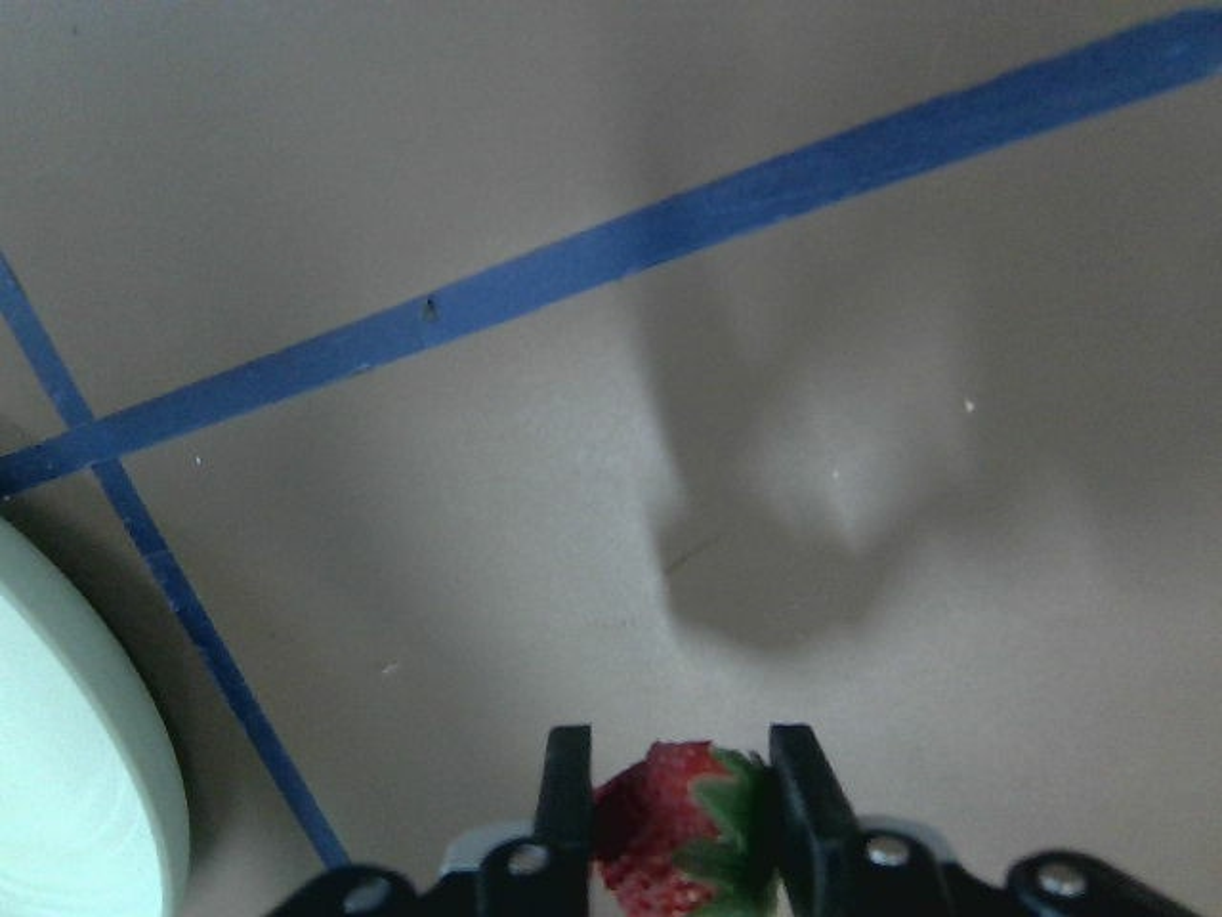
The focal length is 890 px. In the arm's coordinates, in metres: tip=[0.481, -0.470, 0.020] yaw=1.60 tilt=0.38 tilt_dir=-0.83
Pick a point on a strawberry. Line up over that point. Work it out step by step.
Strawberry: at (680, 820)
Going straight down, the gripper lands at: (681, 780)
Gap right in the picture ≈ 0.004 m
Gap up in the picture ≈ 0.011 m (measured parallel to the ground, though from here the point appears below the landing spot)
Picture right, in the arm's axes = (cos(yaw), sin(yaw)) = (cos(1.60), sin(1.60)) = (-0.029, 1.000)
Picture up, in the arm's axes = (-sin(yaw), cos(yaw)) = (-1.000, -0.029)
Move = gap right · picture right + gap up · picture up = 0.004 · (-0.029, 1.000) + 0.011 · (-1.000, -0.029) = (-0.011, 0.004) m
New position = tip + move = (0.481, -0.470) + (-0.011, 0.004) = (0.470, -0.466) m
Length of the move = √((-0.011)² + 0.004²) = 0.012 m
Lined up to begin with (within 0.02 m)? 0.012 < 0.02, so yes
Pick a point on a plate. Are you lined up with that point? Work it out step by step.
Plate: at (96, 845)
Going straight down, the gripper lands at: (681, 780)
Gap right in the picture ≈ -0.180 m
Gap up in the picture ≈ -0.081 m
Picture right, in the arm's axes = (cos(yaw), sin(yaw)) = (cos(1.60), sin(1.60)) = (-0.029, 1.000)
Picture up, in the arm's axes = (-sin(yaw), cos(yaw)) = (-1.000, -0.029)
Move = gap right · picture right + gap up · picture up = -0.180 · (-0.029, 1.000) + (-0.081) · (-1.000, -0.029) = (0.086, -0.178) m
New position = tip + move = (0.481, -0.470) + (0.086, -0.178) = (0.567, -0.648) m
Length of the move = √(0.086² + (-0.178)²) = 0.198 m
Lined up (within 0.02 m)? 0.198 ≥ 0.02, so no
